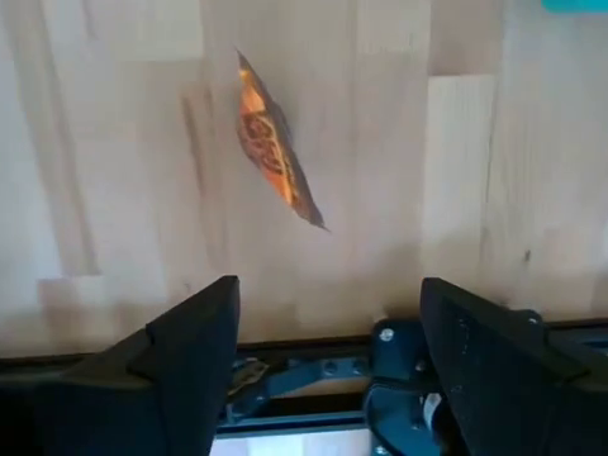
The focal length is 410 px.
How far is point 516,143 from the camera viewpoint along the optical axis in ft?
0.932

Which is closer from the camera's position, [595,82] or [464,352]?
[464,352]

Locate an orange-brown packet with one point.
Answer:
(278, 145)

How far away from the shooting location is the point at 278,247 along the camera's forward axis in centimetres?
29.8

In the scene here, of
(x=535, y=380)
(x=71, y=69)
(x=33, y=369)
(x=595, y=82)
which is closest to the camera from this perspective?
(x=535, y=380)

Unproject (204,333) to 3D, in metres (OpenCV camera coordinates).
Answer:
(-0.018, 0.020, 0.076)

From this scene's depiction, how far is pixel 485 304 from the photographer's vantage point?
88mm

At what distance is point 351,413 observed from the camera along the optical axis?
0.323 m

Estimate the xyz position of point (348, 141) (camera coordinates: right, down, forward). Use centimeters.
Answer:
(3.0, -5.8, 27.7)

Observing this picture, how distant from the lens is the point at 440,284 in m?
0.100

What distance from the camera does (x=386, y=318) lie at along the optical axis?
0.322m

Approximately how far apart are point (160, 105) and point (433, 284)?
0.736 ft

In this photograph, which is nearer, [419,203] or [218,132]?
[218,132]

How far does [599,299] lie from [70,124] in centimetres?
41.0

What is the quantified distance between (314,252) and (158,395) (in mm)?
245

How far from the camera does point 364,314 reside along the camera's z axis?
0.320m

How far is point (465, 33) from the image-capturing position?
0.853 feet

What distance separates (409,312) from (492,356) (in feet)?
0.833
